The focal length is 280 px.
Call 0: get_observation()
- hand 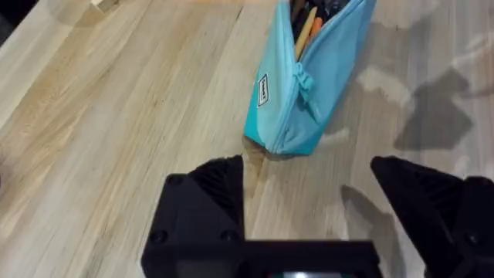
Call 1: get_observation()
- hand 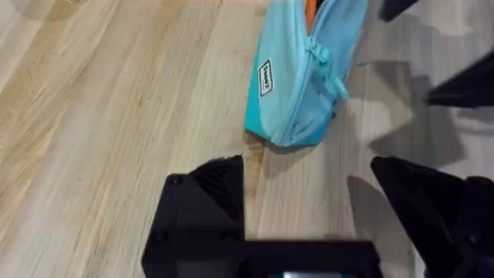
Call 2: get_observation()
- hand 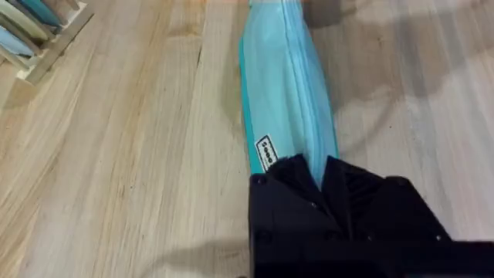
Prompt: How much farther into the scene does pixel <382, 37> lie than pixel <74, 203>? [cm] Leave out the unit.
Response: 4.9

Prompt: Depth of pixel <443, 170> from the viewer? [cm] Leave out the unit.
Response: 26.1

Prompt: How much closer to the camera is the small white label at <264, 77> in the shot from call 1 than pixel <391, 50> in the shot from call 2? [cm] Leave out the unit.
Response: 9.9

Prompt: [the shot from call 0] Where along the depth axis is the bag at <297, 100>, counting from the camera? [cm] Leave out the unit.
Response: 24.6

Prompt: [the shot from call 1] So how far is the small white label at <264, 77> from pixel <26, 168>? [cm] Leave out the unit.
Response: 26.6

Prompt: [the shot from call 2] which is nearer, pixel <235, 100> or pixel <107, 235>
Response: pixel <107, 235>

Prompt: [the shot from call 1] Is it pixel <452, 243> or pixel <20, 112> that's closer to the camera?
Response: pixel <452, 243>

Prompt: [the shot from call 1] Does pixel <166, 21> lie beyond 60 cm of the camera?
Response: No

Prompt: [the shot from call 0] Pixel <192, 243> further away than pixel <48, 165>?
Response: No

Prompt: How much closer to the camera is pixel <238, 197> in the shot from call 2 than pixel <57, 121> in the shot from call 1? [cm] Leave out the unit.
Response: 4.5

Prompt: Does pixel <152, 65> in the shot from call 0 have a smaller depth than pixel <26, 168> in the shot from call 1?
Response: No

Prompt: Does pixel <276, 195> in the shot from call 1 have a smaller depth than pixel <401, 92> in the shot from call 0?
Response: Yes

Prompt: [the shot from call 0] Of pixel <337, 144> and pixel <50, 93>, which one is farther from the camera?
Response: pixel <50, 93>

